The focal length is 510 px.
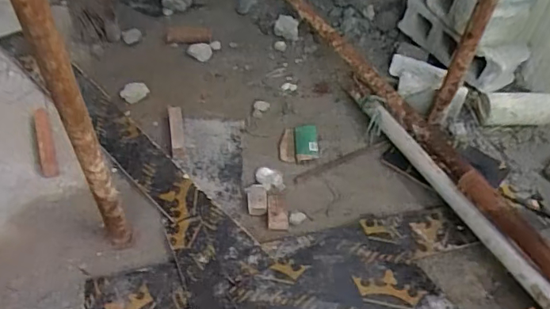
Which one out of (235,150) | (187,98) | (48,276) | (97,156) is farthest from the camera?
(187,98)

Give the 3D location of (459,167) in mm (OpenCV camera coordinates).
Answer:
(465, 33, 1280)

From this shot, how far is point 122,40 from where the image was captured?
1.622 meters

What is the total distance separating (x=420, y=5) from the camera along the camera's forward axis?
161.7 cm

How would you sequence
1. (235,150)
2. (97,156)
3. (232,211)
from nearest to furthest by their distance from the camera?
1. (97,156)
2. (232,211)
3. (235,150)

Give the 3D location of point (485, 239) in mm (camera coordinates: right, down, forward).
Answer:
(505, 205, 1217)

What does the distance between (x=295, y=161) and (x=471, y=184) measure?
458 mm

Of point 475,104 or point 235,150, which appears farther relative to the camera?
point 475,104

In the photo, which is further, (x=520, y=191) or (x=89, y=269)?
(x=520, y=191)

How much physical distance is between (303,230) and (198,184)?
11.83 inches

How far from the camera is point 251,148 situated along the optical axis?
4.680 feet

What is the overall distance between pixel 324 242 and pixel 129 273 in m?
0.462

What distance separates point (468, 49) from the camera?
131.2cm

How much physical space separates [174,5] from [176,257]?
0.944 meters

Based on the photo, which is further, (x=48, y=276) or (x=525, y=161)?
(x=525, y=161)

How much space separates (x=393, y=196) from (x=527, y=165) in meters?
0.433

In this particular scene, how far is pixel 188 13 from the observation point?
1720mm

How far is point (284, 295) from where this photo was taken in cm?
112.3

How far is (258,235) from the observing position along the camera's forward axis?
126.1 cm

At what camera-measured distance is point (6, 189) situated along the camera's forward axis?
130.0cm

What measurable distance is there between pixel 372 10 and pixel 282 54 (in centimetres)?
35.7

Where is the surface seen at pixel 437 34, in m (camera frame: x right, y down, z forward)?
(0.504, -0.374, 1.577)

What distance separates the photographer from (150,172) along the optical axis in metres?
1.317
